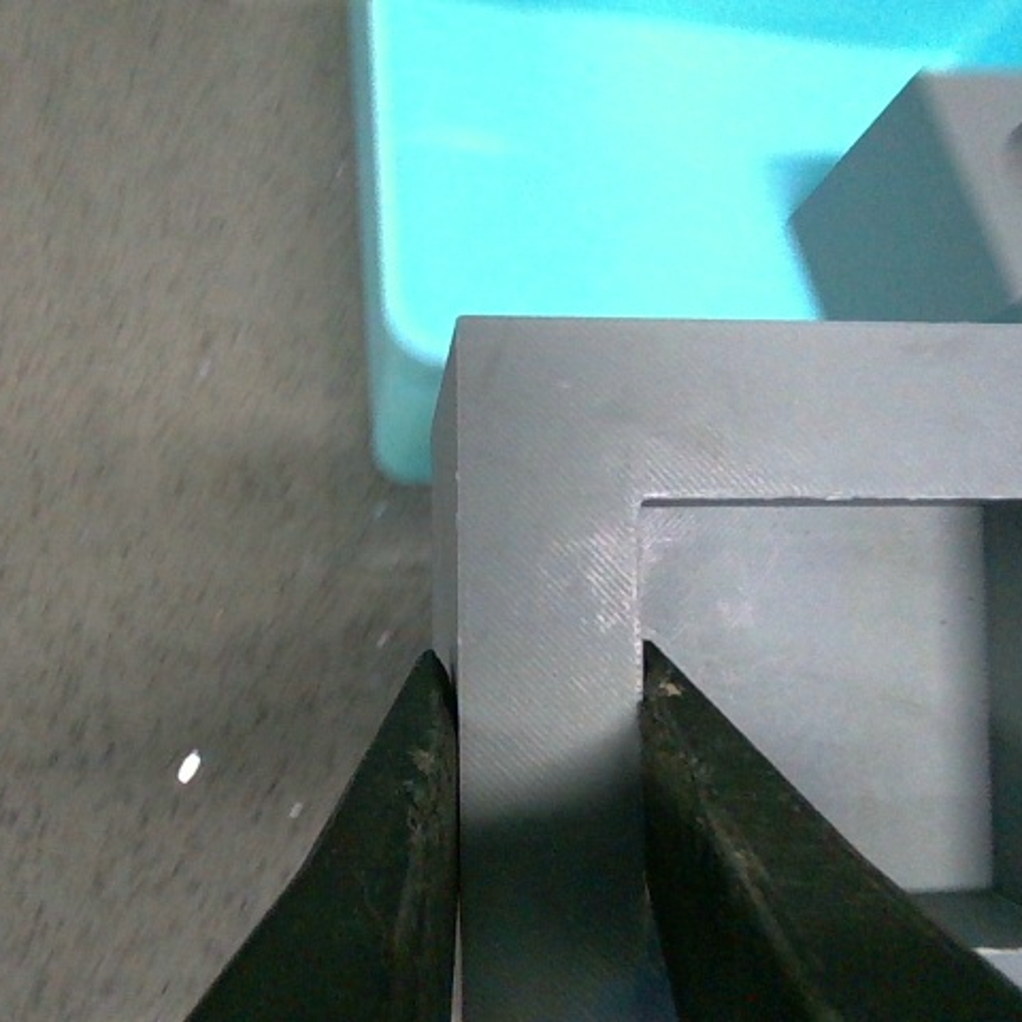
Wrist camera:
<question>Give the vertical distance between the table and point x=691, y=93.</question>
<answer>approximately 0 mm</answer>
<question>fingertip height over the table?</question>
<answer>approximately 165 mm</answer>
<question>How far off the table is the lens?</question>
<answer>approximately 263 mm</answer>
